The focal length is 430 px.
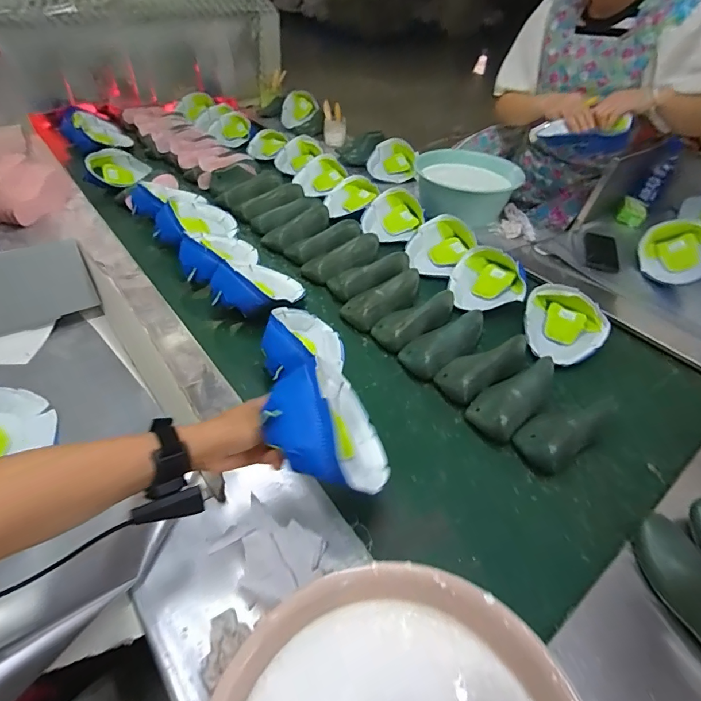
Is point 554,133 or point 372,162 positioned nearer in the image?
point 554,133

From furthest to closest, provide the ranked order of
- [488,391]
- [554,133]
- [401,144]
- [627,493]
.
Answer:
[401,144]
[554,133]
[488,391]
[627,493]

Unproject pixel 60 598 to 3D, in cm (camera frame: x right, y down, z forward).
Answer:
(-32.9, 28.2, 49.0)

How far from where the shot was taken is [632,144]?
1.26 m

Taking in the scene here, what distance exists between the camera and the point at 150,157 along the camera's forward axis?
1496 millimetres

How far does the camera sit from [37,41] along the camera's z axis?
1452mm

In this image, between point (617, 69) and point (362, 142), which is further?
point (362, 142)

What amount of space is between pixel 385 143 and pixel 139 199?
0.81m

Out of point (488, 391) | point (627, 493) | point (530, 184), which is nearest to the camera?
point (627, 493)

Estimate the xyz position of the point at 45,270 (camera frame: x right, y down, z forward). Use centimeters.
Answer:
(-54.3, -14.2, 76.7)

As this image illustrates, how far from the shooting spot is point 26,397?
25.37 inches

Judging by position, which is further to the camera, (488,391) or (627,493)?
(488,391)

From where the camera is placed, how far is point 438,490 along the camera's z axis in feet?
2.14

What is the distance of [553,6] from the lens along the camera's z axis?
114.3 cm

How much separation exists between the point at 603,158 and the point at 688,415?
792 millimetres

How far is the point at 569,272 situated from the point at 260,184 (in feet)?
2.97

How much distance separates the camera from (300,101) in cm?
177.3

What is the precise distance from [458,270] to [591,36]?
2.260 feet

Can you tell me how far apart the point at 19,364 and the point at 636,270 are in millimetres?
1381

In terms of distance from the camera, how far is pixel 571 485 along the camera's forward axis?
0.67 m

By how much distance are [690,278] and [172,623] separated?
1.26 m

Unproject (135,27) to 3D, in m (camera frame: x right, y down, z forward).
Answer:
(-0.767, -1.155, 1.541)

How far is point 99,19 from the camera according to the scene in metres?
1.51
